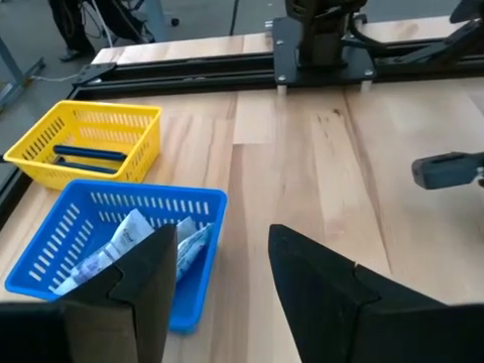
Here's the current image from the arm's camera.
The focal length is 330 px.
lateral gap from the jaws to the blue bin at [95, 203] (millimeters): left by 109
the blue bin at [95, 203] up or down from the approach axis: down
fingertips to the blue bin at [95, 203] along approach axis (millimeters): 197
